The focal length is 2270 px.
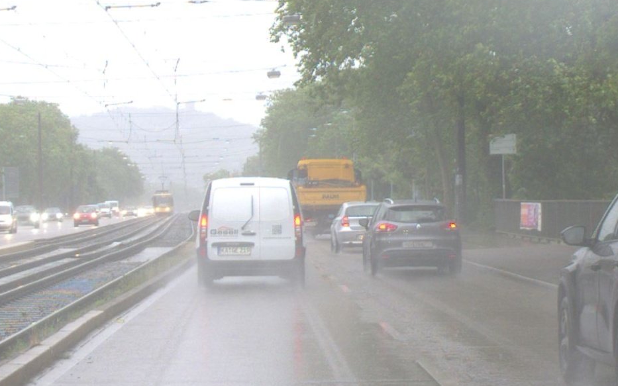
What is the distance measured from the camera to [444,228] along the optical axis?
4214 centimetres

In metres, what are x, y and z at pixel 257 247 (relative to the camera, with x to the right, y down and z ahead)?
(-0.81, 0.85, 35.42)

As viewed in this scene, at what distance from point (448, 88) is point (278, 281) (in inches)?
1777

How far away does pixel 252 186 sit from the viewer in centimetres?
3555

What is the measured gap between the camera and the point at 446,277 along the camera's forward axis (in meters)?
42.1

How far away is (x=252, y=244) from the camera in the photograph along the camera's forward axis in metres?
35.4

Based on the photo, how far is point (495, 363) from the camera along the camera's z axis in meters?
19.9

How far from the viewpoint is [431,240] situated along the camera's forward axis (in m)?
42.1

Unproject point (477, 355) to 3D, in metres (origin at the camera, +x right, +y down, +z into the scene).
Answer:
(1.56, 1.49, 21.00)

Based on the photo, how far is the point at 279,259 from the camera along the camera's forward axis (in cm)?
3549

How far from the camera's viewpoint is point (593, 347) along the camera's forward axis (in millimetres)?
13839

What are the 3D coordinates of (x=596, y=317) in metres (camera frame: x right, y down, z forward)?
(2.13, 0.92, 16.84)

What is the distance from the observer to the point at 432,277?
4210cm
